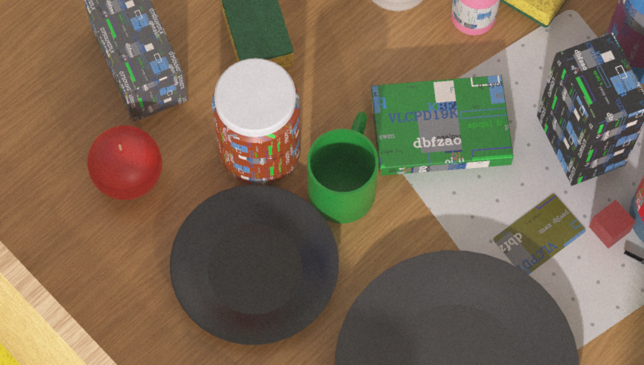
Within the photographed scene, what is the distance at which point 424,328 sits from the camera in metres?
1.688

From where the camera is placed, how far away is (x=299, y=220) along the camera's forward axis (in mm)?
1723

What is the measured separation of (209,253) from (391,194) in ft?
0.672

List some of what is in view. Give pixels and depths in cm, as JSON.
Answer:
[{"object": "plate", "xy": [254, 265], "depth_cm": 171.4}, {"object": "mug", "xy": [342, 172], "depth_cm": 175.3}]

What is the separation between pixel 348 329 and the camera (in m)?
1.668

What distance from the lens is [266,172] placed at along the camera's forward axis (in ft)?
5.622

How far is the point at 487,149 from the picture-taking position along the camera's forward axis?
5.713ft

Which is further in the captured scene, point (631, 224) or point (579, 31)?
point (579, 31)

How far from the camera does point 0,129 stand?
1776mm

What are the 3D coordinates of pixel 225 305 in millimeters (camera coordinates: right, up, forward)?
(-101, -128, 1698)

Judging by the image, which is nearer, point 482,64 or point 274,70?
point 274,70

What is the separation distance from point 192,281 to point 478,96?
1.210 ft

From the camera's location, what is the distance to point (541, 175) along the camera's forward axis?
175.5cm

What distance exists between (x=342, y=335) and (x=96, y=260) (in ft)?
0.901

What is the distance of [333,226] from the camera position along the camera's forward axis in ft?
5.690

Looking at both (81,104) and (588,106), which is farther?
(81,104)

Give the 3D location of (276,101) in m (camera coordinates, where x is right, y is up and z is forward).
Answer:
(-0.045, 0.081, 1.631)

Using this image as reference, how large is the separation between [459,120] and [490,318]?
21.9cm
